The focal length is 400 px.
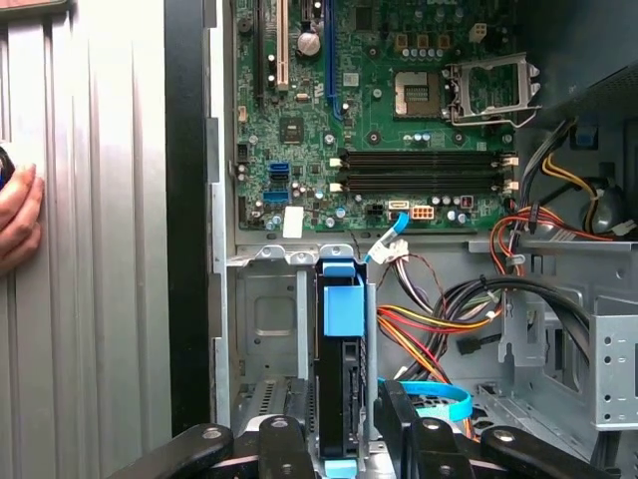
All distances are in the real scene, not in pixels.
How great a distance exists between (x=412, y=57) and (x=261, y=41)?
5.19 inches

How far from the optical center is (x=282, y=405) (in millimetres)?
297

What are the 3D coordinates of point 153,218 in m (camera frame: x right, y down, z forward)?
(-0.152, -0.025, 0.360)

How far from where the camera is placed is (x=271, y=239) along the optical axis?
1.150ft

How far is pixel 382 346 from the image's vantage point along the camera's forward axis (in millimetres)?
362

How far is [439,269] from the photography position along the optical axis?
0.362 metres

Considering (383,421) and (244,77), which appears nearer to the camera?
(383,421)

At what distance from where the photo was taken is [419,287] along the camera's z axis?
0.328m

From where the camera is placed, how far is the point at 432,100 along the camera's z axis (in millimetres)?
345

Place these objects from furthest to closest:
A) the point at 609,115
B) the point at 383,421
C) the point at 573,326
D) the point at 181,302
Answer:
the point at 609,115 > the point at 573,326 > the point at 181,302 > the point at 383,421

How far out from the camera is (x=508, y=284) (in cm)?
29.9

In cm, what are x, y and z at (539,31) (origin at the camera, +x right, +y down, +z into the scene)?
(18.1, -17.4, 31.9)

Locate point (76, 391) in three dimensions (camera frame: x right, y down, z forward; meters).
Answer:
(-0.225, 0.136, 0.361)

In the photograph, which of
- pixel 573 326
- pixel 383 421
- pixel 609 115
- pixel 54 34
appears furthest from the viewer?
pixel 54 34

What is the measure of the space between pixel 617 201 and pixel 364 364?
0.302 m

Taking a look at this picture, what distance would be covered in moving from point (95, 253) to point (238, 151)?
0.165m

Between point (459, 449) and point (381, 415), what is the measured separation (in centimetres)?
5.6

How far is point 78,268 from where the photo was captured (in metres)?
0.360

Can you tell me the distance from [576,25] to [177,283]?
0.316 m

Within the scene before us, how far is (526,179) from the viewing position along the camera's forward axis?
13.43 inches

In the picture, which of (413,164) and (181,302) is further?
(413,164)

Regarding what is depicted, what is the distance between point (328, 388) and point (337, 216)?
16.8 cm

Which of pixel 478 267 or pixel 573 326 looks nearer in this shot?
pixel 573 326
